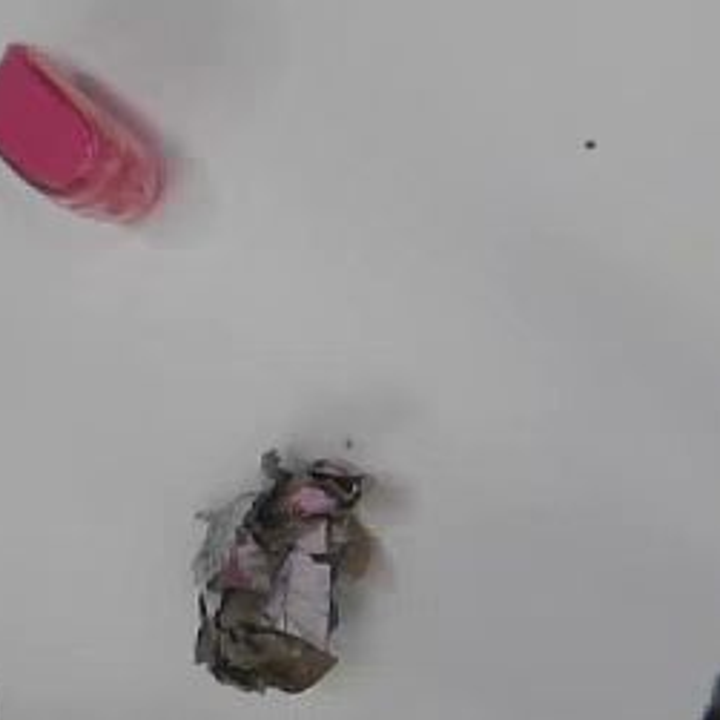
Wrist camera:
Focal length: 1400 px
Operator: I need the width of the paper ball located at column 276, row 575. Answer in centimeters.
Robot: 3.7 cm
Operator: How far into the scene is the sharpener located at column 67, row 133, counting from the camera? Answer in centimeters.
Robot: 27.6 cm
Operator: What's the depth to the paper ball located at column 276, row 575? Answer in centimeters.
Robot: 28.7 cm
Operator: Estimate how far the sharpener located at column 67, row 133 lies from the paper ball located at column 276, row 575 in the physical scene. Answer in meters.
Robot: 0.097 m
